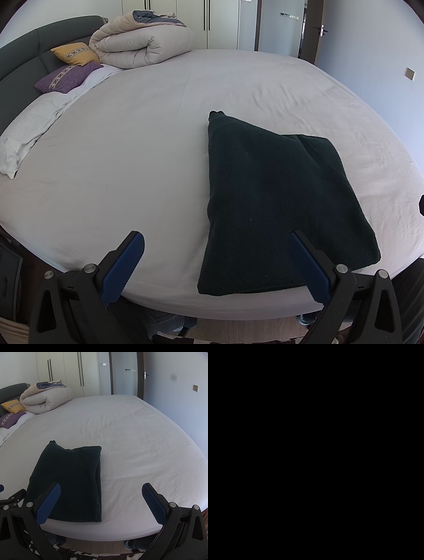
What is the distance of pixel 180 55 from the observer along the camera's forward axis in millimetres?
1188

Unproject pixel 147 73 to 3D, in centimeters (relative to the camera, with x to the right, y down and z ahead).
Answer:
(-36.0, -55.4, 81.7)

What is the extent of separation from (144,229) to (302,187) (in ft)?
0.790

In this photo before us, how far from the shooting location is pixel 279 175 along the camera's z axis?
0.244 m

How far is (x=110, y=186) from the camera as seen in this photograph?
290 mm

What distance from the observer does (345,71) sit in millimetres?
1520

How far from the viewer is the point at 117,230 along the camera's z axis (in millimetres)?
231

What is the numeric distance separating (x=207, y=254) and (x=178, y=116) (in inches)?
14.46

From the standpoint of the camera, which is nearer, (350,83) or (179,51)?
(179,51)

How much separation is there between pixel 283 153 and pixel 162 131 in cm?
27.9

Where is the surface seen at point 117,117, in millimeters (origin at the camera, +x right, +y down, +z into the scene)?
(-301, -174, 477)

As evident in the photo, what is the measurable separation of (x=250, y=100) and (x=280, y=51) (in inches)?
136.21

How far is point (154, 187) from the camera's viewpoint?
0.946ft

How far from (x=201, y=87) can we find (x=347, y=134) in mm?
538

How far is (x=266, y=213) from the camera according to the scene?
20.8cm

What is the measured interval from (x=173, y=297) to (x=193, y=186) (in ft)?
0.578

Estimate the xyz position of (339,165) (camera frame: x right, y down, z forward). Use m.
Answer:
(0.233, -0.014, 0.261)

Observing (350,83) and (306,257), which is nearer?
(306,257)

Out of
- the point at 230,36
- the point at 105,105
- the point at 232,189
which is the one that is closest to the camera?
the point at 232,189

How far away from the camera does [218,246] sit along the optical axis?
0.630 ft

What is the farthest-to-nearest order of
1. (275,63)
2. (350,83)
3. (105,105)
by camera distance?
(350,83) > (275,63) > (105,105)

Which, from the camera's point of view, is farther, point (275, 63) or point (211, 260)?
point (275, 63)

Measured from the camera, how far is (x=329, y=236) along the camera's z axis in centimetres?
18.2
